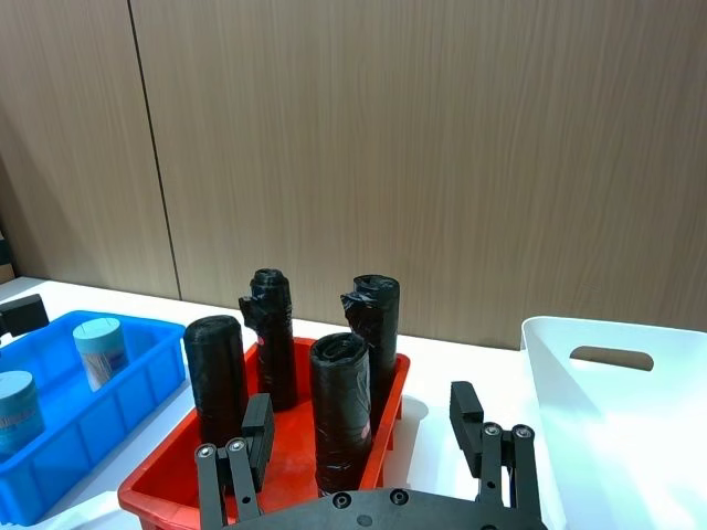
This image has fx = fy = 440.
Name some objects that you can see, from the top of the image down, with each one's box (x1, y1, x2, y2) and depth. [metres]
black plastic roll: [239, 268, 297, 411]; 0.443 m
black plastic roll: [341, 275, 400, 432]; 0.409 m
blue plastic bin: [0, 311, 184, 526]; 0.396 m
black plastic roll: [183, 316, 249, 447]; 0.336 m
white plastic bin: [521, 317, 707, 530]; 0.433 m
jar with blue lid: [73, 318, 128, 391]; 0.492 m
black plastic roll: [310, 332, 371, 495]; 0.298 m
red plastic bin: [118, 338, 410, 530]; 0.346 m

